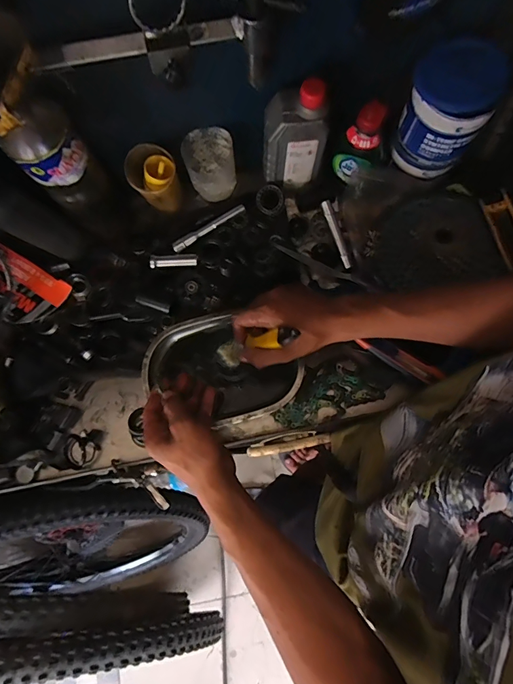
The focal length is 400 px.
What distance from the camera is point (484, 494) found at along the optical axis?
0.823ft

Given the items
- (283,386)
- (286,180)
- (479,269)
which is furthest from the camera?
(283,386)

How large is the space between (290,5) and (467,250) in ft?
1.16

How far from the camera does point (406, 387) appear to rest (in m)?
0.55

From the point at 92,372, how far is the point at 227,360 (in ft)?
0.65

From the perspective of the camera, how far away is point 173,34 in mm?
392

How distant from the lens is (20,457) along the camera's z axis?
52.8 centimetres

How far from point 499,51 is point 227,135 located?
335mm

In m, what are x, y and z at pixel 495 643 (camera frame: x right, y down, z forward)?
(0.118, 0.149, 0.195)

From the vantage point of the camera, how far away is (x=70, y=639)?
2.226 ft

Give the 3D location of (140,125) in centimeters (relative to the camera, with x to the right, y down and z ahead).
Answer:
(-16.0, -29.7, 54.6)

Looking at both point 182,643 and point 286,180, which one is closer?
point 286,180

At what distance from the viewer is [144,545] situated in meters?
1.24

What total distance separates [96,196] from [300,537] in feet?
1.99

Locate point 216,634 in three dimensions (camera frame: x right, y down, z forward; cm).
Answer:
(-9.2, 66.4, 89.6)

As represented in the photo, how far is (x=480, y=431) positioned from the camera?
0.28m

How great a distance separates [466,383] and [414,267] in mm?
240

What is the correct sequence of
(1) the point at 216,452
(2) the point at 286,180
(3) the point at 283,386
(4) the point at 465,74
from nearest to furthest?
(1) the point at 216,452
(4) the point at 465,74
(2) the point at 286,180
(3) the point at 283,386

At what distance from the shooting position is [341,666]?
326 millimetres

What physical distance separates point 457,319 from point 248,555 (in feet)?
1.07

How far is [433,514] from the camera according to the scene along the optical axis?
29.3cm

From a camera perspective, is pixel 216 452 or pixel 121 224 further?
pixel 121 224

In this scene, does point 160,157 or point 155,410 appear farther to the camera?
point 160,157
